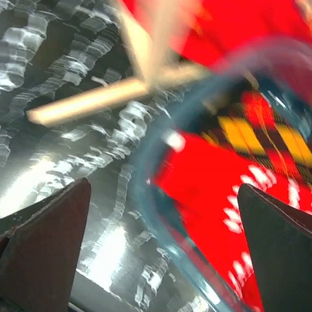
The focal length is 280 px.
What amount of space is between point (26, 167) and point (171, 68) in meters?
0.201

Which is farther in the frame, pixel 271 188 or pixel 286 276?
pixel 271 188

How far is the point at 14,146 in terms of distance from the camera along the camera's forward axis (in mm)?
324

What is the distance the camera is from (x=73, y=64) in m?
0.335

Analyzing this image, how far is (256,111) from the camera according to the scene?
0.322 meters

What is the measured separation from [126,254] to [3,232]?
257 mm

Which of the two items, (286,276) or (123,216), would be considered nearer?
(286,276)

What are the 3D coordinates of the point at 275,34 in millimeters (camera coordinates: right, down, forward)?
(114, -117, 260)

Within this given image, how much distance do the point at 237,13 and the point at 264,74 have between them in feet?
0.289

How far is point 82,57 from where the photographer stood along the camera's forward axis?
33.6cm

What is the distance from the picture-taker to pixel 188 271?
25.7 cm

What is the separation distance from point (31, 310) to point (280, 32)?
28.4 centimetres

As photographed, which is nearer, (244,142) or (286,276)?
(286,276)

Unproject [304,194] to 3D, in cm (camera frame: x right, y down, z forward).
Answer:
(16.6, 4.4, 30.4)

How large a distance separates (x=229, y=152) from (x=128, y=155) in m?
0.118

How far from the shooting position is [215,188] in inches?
12.22

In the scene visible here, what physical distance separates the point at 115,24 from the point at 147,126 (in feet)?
0.437

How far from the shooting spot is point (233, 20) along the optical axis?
0.253m

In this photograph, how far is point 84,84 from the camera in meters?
0.334

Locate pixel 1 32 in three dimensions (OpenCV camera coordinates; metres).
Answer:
(-0.183, -0.147, 0.332)

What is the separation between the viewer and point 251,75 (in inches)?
11.93
